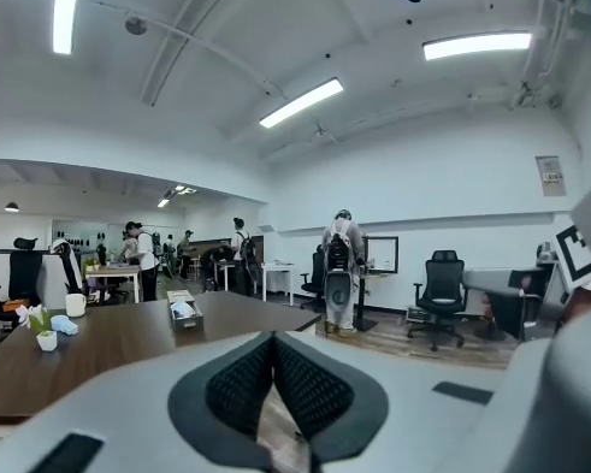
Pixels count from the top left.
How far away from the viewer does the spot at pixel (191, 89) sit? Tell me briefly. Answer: Approximately 2.07 meters.
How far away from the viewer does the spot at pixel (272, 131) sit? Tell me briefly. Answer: Approximately 3.29 meters.
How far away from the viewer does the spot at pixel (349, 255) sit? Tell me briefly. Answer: Approximately 2.05 meters.
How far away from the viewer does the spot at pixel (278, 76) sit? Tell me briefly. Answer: Approximately 2.11 meters.
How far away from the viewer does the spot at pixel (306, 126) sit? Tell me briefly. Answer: Approximately 3.13 meters.
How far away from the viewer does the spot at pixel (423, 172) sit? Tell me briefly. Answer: Approximately 2.46 meters.
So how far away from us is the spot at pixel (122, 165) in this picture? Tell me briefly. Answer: That's 1.78 meters.
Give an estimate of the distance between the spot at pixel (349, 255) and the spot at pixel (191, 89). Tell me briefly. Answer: I get 3.29 meters.
